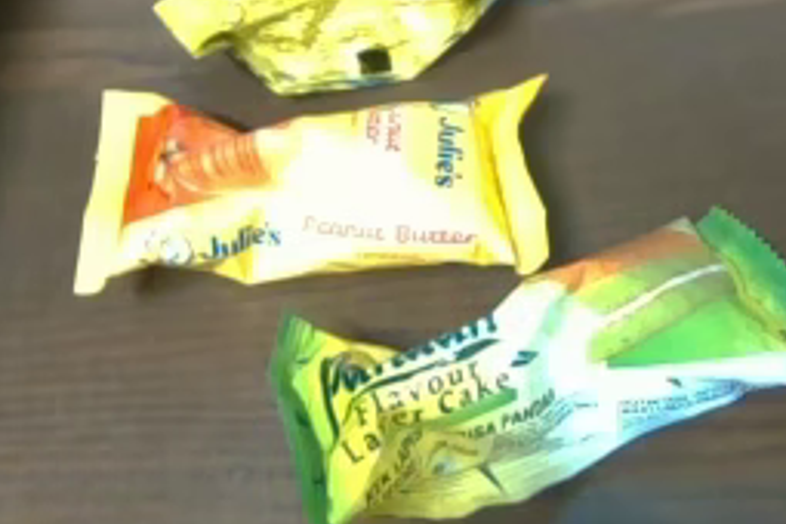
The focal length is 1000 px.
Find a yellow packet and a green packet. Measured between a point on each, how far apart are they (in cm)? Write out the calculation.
Yellow packet: pixel (374, 186), depth: about 25.1 cm
Green packet: pixel (642, 334), depth: about 20.9 cm
Gap in the image plane: about 6.3 cm
Depth gap = 25.1 - 20.9 = 4.2 cm
Total distance = sqrt(gap in the image plane^2 + depth gap^2) = sqrt(6.3^2 + 4.2^2) = 7.6 cm
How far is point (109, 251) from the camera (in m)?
0.255
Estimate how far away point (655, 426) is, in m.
0.218
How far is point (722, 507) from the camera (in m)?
0.206
